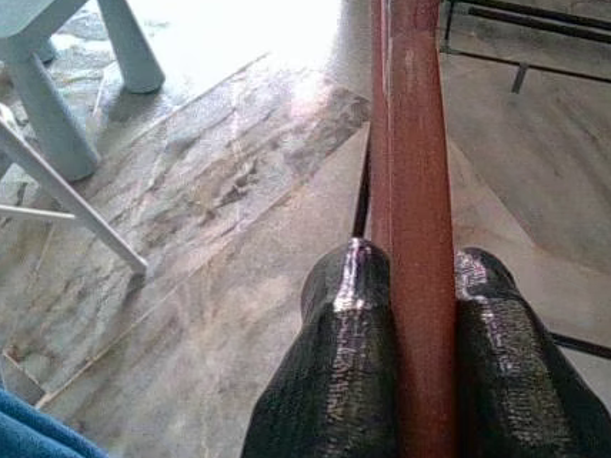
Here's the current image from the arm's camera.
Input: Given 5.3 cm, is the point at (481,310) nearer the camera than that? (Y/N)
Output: N
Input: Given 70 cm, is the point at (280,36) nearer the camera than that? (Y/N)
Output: N
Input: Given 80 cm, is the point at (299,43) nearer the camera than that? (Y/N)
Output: N
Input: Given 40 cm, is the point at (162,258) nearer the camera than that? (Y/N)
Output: N
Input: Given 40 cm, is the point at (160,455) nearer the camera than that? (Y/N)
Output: N
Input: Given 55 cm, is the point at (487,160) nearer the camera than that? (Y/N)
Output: N
